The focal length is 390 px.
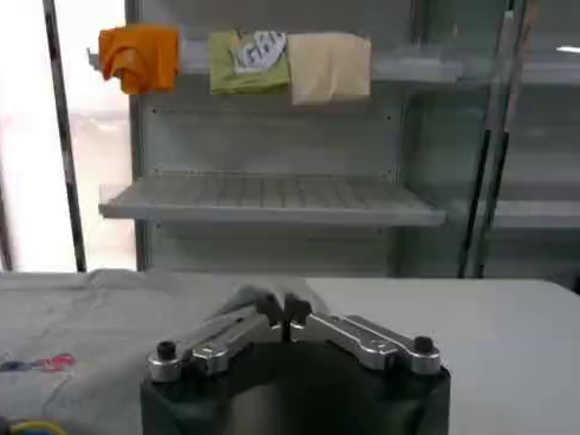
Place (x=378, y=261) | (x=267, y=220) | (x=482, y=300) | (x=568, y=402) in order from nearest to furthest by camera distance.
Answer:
(x=568, y=402)
(x=482, y=300)
(x=267, y=220)
(x=378, y=261)

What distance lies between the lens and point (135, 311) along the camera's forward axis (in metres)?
0.40

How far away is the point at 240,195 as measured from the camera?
3.697ft

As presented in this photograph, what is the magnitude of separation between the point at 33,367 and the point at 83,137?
4.649 ft

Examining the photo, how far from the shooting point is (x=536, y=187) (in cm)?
143.2

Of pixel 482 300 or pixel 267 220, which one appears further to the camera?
pixel 267 220

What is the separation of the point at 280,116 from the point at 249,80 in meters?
0.41

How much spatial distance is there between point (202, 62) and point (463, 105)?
64.6 cm

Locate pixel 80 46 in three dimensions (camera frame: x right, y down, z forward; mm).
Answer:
(-779, -634, 1420)

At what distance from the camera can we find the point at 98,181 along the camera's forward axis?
61.34 inches

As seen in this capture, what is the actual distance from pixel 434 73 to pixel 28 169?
1551 millimetres

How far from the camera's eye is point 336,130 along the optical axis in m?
1.34

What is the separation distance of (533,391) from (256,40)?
86.1 cm

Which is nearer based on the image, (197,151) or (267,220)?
(267,220)

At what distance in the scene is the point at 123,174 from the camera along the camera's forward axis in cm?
153.8

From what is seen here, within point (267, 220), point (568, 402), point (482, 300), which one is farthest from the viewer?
point (267, 220)

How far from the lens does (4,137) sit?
152.7 cm

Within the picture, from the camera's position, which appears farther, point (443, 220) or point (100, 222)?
point (100, 222)

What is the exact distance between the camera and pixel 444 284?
1.628 feet

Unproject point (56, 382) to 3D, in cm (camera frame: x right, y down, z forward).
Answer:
(-18.4, 12.9, 29.4)

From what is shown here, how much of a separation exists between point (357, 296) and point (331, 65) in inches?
25.63

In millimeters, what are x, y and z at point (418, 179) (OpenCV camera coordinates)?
(406, -121, 1261)

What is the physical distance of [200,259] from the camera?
4.659 feet
